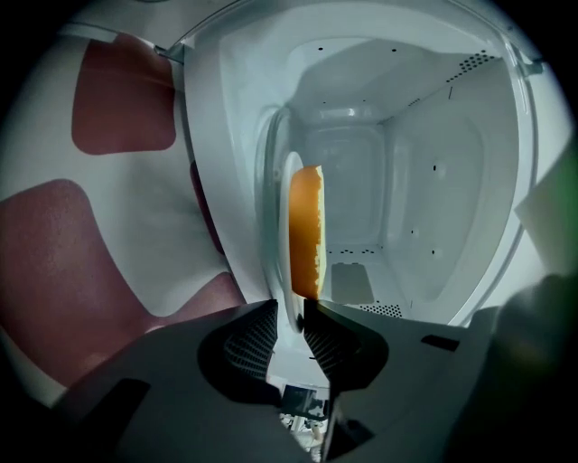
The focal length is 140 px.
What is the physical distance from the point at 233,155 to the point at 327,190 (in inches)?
9.97

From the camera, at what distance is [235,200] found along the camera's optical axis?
0.072 m

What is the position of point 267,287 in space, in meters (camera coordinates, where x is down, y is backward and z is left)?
(0.041, -0.096, 0.016)

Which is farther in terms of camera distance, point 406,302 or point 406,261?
point 406,261

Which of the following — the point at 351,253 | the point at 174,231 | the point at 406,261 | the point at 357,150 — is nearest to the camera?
the point at 174,231

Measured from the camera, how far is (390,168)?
226 mm

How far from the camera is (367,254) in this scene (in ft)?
0.951

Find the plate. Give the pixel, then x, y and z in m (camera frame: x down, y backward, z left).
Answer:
[284, 224], at (-0.004, -0.087, 0.003)

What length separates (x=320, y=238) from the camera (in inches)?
3.31

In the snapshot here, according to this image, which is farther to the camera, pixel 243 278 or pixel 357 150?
pixel 357 150

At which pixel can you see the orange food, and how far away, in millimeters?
[305,230], 85 millimeters

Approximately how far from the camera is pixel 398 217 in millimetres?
234

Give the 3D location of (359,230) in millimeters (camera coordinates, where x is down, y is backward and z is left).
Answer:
(-2, -311, -172)

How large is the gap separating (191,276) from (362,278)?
26.1 centimetres

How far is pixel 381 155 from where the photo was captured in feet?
0.758

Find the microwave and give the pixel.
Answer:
(434, 180)

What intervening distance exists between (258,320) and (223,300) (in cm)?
4.3

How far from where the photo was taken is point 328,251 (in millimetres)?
318

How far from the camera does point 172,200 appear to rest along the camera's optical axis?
6.7 centimetres

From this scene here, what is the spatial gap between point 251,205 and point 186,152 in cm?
6.1
